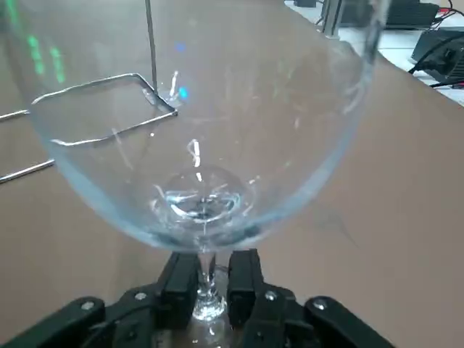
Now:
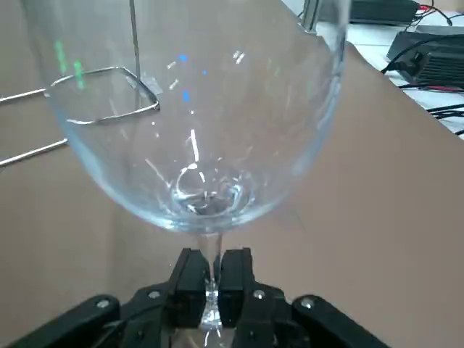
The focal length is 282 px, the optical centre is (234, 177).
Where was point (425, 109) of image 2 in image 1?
[463, 106]
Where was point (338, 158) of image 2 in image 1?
[376, 161]
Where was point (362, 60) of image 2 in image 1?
[385, 62]
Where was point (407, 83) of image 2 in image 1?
[438, 82]
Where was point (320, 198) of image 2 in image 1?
[363, 206]
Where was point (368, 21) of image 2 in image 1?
[385, 26]
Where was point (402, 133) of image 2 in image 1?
[444, 132]
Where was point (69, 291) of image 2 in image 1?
hidden
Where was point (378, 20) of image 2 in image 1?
[395, 25]
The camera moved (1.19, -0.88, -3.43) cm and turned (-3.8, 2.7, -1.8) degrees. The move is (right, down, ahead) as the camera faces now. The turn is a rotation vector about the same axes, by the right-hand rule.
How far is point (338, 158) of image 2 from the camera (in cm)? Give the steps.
In image 1: (376, 161)
Lens distortion: small
Without the rotation = (376, 161) rotated by (3.8, -2.7, 1.8) degrees = (361, 147)
Disparity in x = 361 - 338 = 23 px
Pixels from centre = 361 - 234 = 127 px
Depth = (focal length * move right - pixels from centre * move ahead) / disparity = (282 * 1.19 - 127 * (-3.43)) / 23 = (335.58 - (-435.61)) / 23 = 771.19 / 23 = 33.5 cm
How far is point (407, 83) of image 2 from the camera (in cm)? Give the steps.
In image 1: (438, 82)
Lens distortion: small
Without the rotation = (438, 82) rotated by (3.8, -2.7, 1.8) degrees = (426, 70)
Disparity in x = 426 - 407 = 19 px
Pixels from centre = 426 - 234 = 192 px
Depth = (focal length * move right - pixels from centre * move ahead) / disparity = (282 * 1.19 - 192 * (-3.43)) / 19 = (335.58 - (-658.56)) / 19 = 994.14 / 19 = 52.3 cm
